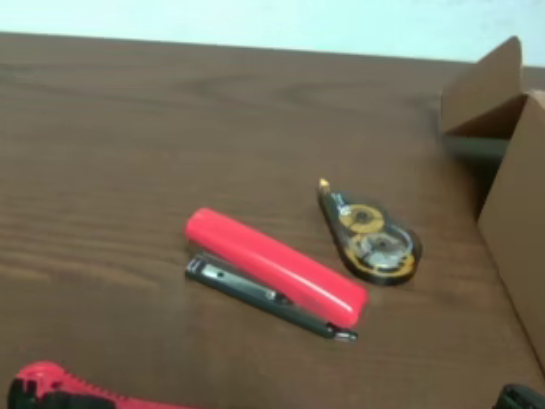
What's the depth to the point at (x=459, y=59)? Roughly 62.0 centimeters from the viewpoint.
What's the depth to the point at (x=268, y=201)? Roughly 39.4 centimeters from the viewpoint.
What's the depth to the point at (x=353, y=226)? Roughly 36.3 centimeters from the viewpoint.
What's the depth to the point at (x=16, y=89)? Roughly 48.2 centimeters from the viewpoint.
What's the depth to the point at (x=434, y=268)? Roughly 35.9 centimeters from the viewpoint.
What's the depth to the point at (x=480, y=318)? Roughly 33.1 centimeters from the viewpoint.
